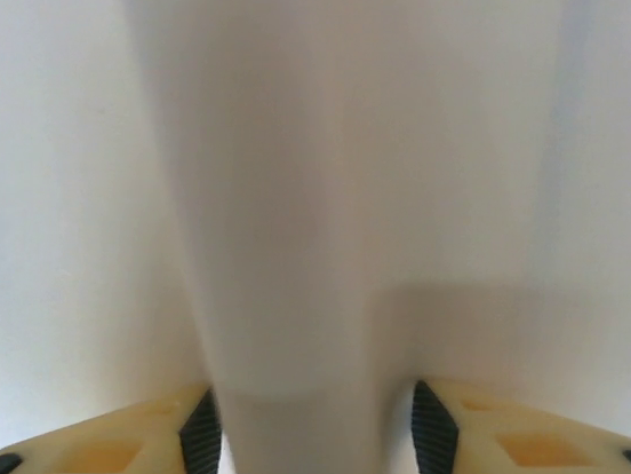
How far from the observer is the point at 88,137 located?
3.02 inches

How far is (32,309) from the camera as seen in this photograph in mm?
88

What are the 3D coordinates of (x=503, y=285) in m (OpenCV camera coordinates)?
(0.035, 0.009, 0.085)

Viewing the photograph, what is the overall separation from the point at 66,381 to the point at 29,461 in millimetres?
34

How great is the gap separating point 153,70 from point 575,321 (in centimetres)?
8.9

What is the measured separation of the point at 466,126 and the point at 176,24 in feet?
0.164

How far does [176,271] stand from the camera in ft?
0.278

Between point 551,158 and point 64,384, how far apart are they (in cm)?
10.4

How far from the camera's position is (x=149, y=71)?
0.240 feet

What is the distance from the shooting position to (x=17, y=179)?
79 mm

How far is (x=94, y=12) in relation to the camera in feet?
0.231

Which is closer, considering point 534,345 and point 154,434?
point 154,434

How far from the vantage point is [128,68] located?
7.3 centimetres

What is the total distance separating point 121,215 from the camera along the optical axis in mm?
81

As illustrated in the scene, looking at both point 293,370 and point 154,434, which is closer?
point 154,434

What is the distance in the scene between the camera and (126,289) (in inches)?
3.39

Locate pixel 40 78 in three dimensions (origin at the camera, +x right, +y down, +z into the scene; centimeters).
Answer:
(-4.6, -2.6, 7.4)

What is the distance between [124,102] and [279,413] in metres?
0.068

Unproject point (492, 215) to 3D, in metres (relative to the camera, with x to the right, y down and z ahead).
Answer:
(0.031, -0.004, 0.081)
